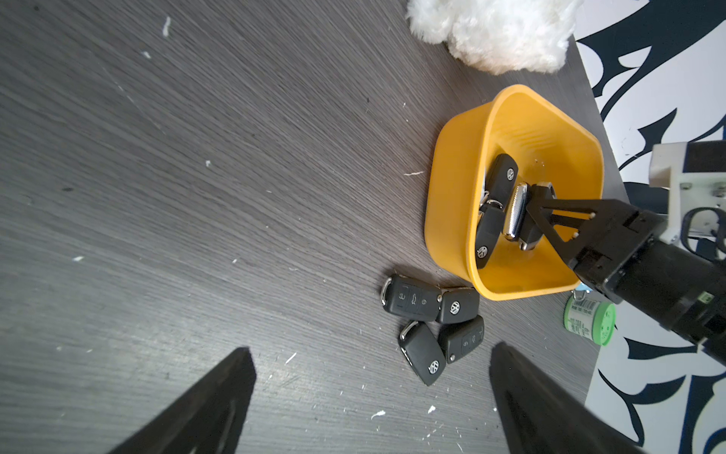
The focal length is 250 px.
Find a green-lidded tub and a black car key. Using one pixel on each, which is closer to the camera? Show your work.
Green-lidded tub: at (590, 318), depth ≈ 41.2 cm
Black car key: at (516, 212), depth ≈ 29.8 cm
Compare the depths: 29.8 < 41.2
Closer to the camera: black car key
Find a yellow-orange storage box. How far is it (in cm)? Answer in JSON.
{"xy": [452, 177], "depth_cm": 21.0}
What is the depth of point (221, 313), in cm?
16.3
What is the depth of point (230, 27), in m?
0.153
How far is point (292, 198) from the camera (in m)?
0.181
